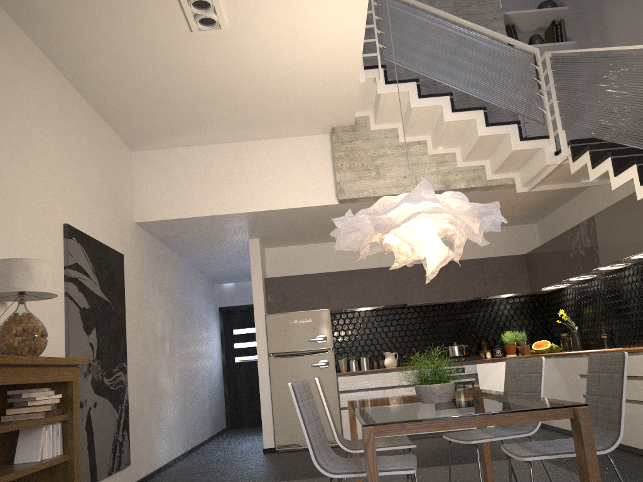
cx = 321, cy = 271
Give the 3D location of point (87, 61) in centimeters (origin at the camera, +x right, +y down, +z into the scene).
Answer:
(-186, -168, 443)

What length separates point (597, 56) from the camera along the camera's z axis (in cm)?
418

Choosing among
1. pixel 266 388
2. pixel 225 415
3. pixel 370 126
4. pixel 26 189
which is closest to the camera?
pixel 26 189

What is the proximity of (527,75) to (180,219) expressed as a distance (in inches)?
151

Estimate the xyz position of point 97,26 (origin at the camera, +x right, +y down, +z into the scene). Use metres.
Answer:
(-1.62, -1.77, 4.01)

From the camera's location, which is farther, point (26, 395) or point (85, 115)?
point (85, 115)

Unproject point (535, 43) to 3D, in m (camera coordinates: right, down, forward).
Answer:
(2.50, -2.67, 6.51)

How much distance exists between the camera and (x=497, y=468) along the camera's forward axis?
4.69 m

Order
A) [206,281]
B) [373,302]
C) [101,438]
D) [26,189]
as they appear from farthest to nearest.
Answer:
[206,281] > [373,302] > [101,438] > [26,189]

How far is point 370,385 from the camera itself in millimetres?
7023

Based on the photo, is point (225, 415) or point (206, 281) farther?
point (225, 415)

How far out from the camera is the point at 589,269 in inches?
229

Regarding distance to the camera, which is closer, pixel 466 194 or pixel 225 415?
pixel 466 194

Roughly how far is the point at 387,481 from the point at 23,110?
13.0 ft

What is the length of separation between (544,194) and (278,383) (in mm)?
3916

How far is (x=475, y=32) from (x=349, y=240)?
301 cm

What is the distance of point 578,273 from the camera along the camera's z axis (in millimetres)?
6076

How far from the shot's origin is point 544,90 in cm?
513

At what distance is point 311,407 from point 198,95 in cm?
332

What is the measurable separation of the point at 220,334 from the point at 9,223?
709 centimetres

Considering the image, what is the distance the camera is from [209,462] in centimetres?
658

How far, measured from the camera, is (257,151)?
20.4 ft

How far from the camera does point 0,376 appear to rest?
2.61m
